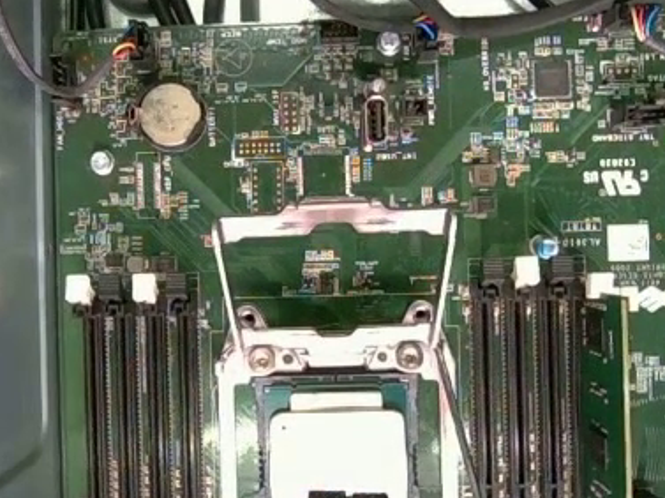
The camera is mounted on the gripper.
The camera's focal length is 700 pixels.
> What's the camera depth reading for the spot at pixel [353, 431] (inches)? Roughly is fine. Tell me briefly.
Relative to the camera, the spot at pixel [353, 431] sits at a depth of 9 inches.
> How far from the camera would you say the motherboard at pixel [263, 110] is (inches)? Roughly is fine. Tell me briefly.
From where the picture was taken, the motherboard at pixel [263, 110] is about 9 inches away.
> Camera distance of the spot at pixel [55, 94] (inches)? Roughly is fine. Tell me briefly.
Looking through the camera, the spot at pixel [55, 94] is about 8 inches away.
> Report the depth value at the spot at pixel [535, 101]. Measure in inches. Roughly is fine. Tell me briefly.
Looking through the camera, the spot at pixel [535, 101] is about 9 inches away.
